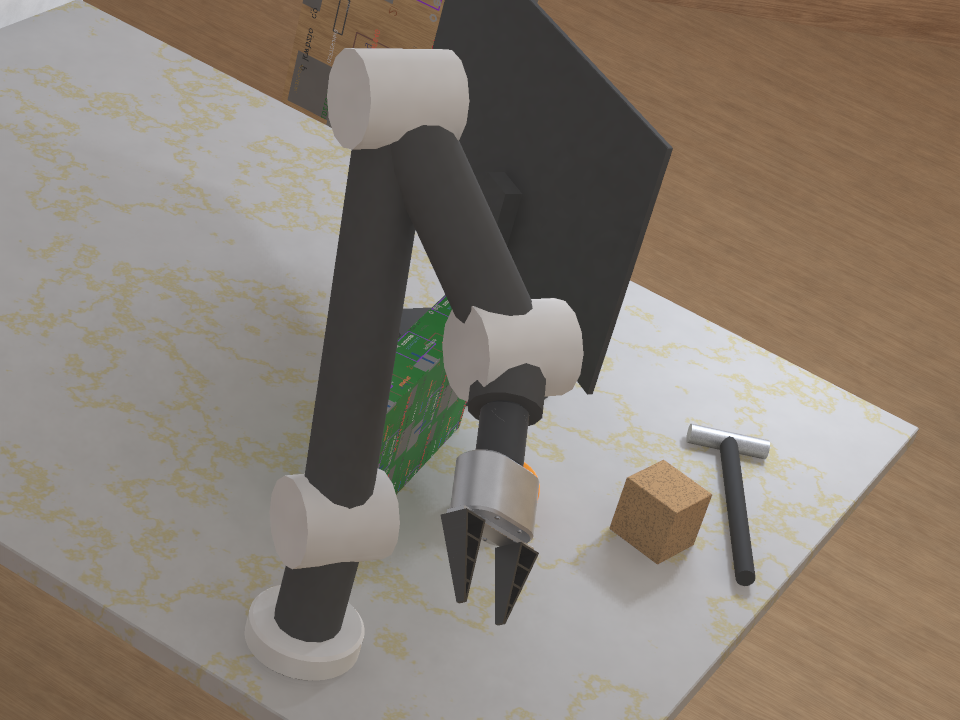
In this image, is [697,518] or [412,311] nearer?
[697,518]

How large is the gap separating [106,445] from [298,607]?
417 millimetres

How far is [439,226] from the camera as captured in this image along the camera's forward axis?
2210 mm

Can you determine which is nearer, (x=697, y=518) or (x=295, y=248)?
(x=697, y=518)

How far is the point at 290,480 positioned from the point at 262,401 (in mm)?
513

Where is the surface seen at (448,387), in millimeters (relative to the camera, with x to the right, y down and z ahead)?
(-39, 34, 2790)

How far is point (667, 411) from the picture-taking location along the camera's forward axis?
3.088 meters

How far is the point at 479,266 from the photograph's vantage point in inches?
87.23

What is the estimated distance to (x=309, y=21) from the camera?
4.478 meters

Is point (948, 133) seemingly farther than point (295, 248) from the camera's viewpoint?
Yes

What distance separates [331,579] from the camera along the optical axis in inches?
94.88

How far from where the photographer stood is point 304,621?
8.007 ft

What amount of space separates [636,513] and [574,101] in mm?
518

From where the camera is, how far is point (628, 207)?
268.9 cm

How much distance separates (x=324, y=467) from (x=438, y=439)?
0.520 m

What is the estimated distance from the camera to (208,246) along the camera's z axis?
315.5cm

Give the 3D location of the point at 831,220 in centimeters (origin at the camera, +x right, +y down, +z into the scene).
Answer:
(83.9, -33.3, 535.2)
